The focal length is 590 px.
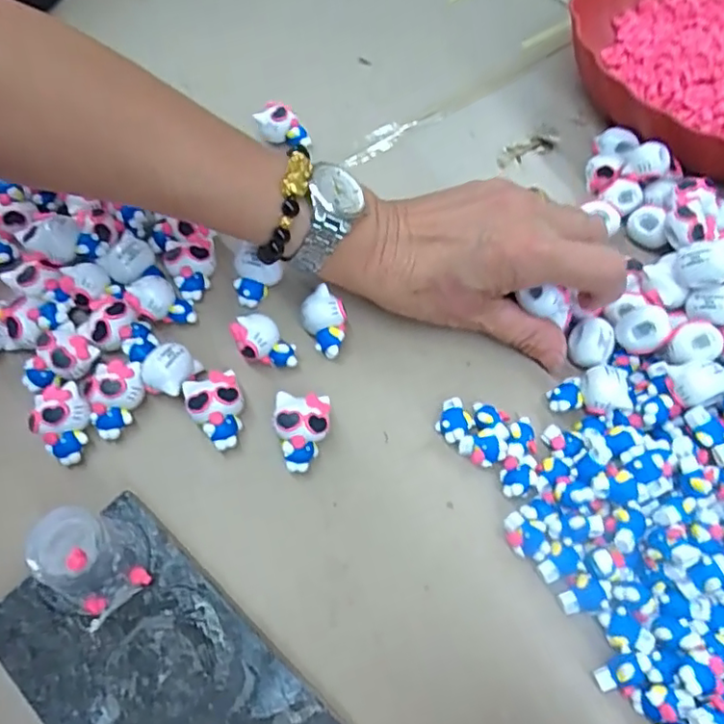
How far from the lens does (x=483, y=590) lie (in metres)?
0.258

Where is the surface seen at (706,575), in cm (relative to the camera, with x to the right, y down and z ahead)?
(14.2, 8.8, 24.2)

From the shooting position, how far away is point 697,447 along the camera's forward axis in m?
0.266

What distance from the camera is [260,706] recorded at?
215 millimetres

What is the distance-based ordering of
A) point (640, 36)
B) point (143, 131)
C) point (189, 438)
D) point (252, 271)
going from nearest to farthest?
point (143, 131), point (189, 438), point (252, 271), point (640, 36)

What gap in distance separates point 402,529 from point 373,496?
2.0cm

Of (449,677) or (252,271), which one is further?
(252,271)

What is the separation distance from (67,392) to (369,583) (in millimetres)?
160

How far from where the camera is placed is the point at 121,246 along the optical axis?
0.306 metres

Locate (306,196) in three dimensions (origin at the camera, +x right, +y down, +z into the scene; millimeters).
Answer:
(-24, -73, 259)

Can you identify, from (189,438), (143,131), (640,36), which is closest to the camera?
(143,131)

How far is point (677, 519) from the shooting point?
25.0 cm

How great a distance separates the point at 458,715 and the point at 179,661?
11.1cm

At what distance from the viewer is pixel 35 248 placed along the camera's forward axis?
0.971ft

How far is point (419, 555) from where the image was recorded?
0.862 feet

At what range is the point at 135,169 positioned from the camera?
0.757 feet

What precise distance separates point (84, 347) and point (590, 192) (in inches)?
12.22

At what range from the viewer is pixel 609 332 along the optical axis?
30.4 cm

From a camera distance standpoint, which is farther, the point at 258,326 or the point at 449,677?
the point at 258,326

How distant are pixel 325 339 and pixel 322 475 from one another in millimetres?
67

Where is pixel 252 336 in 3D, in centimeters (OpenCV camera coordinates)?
(-5.2, -1.2, 28.1)

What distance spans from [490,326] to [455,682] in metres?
0.161

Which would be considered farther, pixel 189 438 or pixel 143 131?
pixel 189 438
